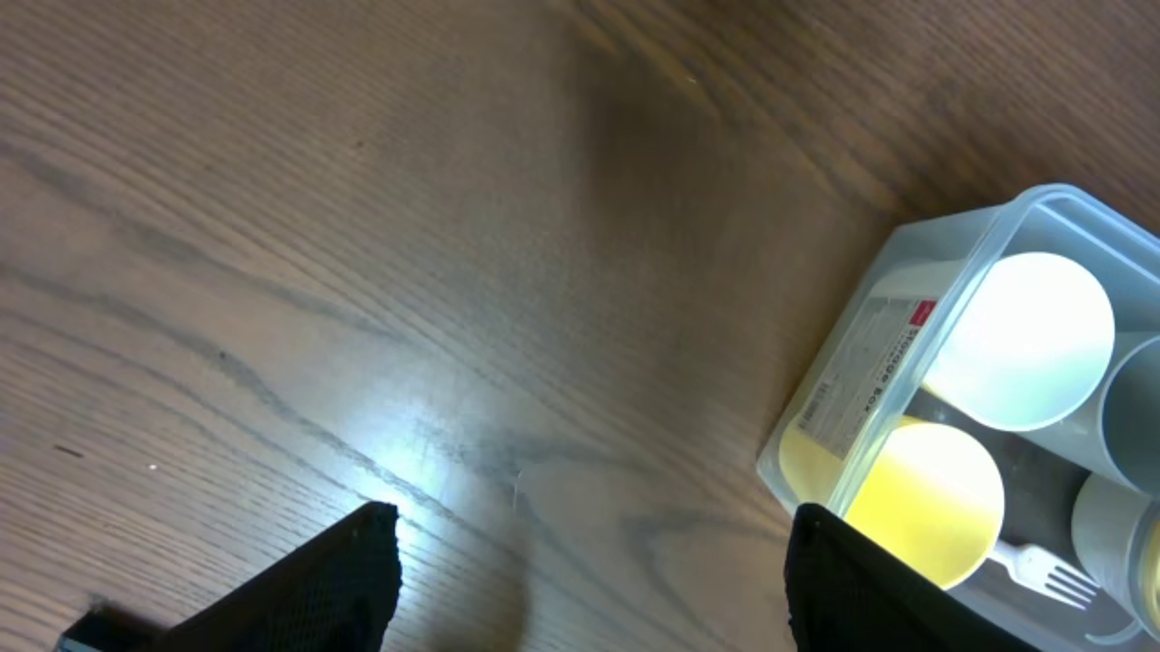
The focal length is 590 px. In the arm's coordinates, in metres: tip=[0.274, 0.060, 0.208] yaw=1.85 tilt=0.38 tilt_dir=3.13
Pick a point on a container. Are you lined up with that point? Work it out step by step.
Container: pixel (856, 395)
Spot straight below the gripper: (535, 350)
Gap right in the picture ≈ 0.140 m
Gap up in the picture ≈ -0.011 m
Picture right, in the arm's axes = (cos(yaw), sin(yaw)) = (cos(1.85), sin(1.85)) = (-0.276, 0.961)
Picture up, in the arm's axes = (-sin(yaw), cos(yaw)) = (-0.961, -0.276)
Move = gap right * picture right + gap up * picture up = 0.140 * (-0.276, 0.961) + (-0.011) * (-0.961, -0.276) = (-0.028, 0.138) m
Goal = tip + move = (0.274, 0.060) + (-0.028, 0.138) = (0.246, 0.198) m
Distance to move = sqrt((-0.028)^2 + 0.138^2) = 0.141 m
Lined up (within 0.02 m)? 0.141 >= 0.02, so no
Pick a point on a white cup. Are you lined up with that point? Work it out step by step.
White cup: pixel (1021, 361)
Spot straight below the gripper: (535, 350)
Gap right in the picture ≈ 0.200 m
Gap up in the picture ≈ 0.007 m
Picture right, in the arm's axes = (cos(yaw), sin(yaw)) = (cos(1.85), sin(1.85)) = (-0.276, 0.961)
Picture up, in the arm's axes = (-sin(yaw), cos(yaw)) = (-0.961, -0.276)
Move = gap right * picture right + gap up * picture up = 0.200 * (-0.276, 0.961) + 0.007 * (-0.961, -0.276) = (-0.062, 0.190) m
Goal = tip + move = (0.274, 0.060) + (-0.062, 0.190) = (0.212, 0.250) m
Distance to move = sqrt((-0.062)^2 + 0.190^2) = 0.200 m
Lined up (within 0.02 m)? 0.200 >= 0.02, so no
